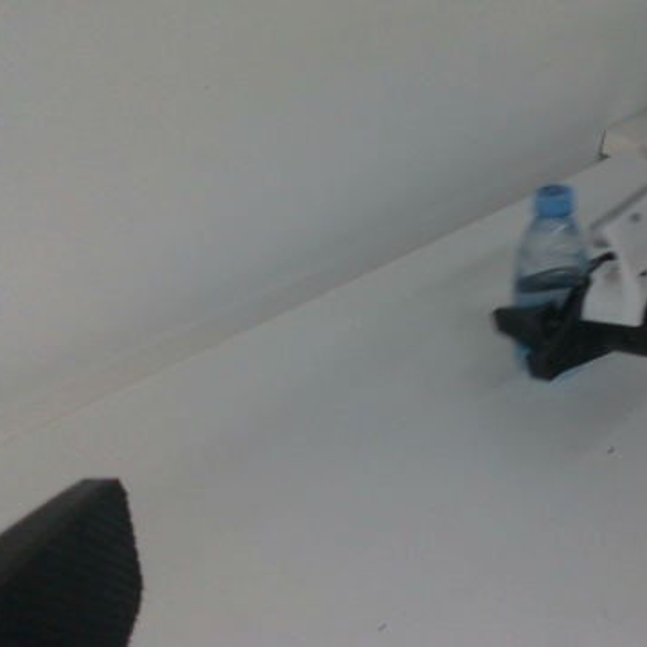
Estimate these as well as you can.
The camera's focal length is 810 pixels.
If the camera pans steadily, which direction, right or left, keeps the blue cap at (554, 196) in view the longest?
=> Right
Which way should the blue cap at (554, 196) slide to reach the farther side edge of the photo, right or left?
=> Left
